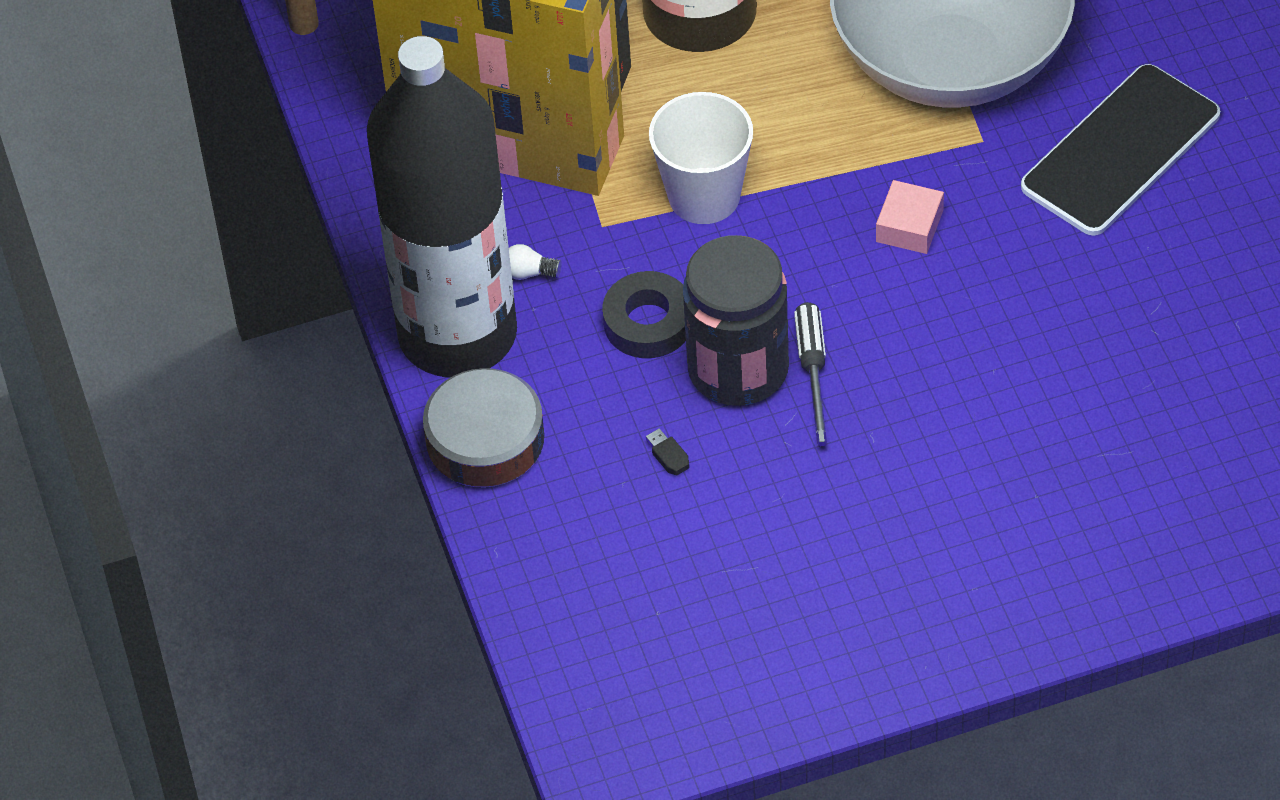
Q: What's the range from the camera to the bulb at (531, 263)?
A: 653 cm B: 1369 cm C: 312 cm
A: C
Q: What's the range from the camera to the phone at (1120, 149)?
A: 612 cm B: 317 cm C: 164 cm
A: B
Q: What's the range from the camera to the plug at (668, 452)?
A: 303 cm B: 461 cm
A: A
Q: What's the range from the camera to the screwdriver at (812, 358)?
A: 568 cm B: 306 cm
A: B
Q: What's the range from the camera to the spot at (724, 263)?
A: 654 cm B: 299 cm
A: B
